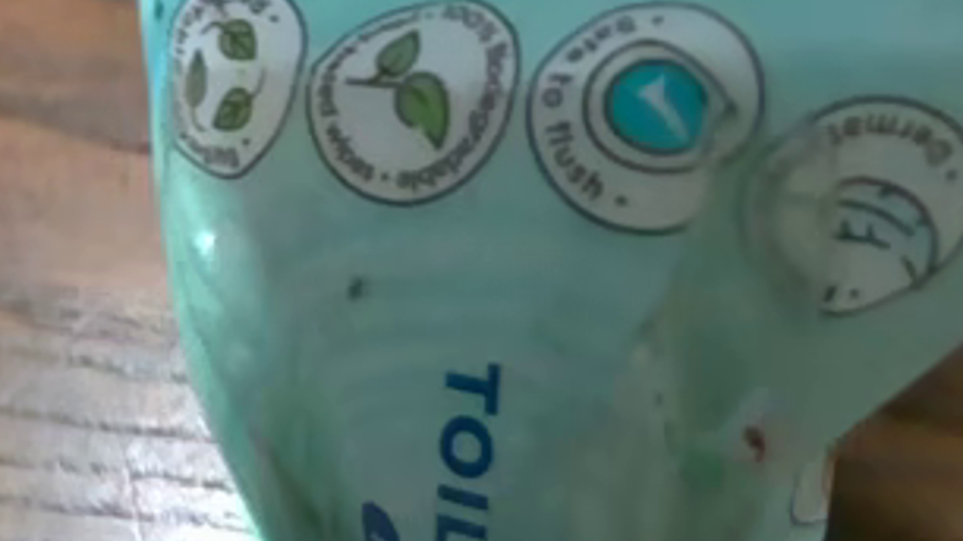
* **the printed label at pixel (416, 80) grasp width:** 18 mm
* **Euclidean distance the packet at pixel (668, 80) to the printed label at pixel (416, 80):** 20 mm
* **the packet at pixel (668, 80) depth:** 83 mm
